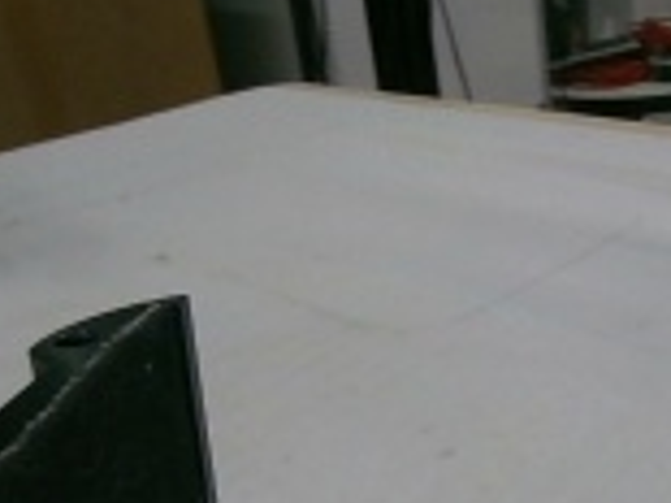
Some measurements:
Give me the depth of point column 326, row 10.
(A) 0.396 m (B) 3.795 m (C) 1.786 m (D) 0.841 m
C
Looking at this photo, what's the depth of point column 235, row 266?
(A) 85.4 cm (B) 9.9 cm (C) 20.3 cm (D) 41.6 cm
D
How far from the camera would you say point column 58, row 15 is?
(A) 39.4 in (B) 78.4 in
B
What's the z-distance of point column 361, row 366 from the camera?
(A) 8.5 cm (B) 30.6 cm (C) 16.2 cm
B
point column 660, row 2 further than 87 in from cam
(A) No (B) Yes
B
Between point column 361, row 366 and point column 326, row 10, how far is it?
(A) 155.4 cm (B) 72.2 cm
A
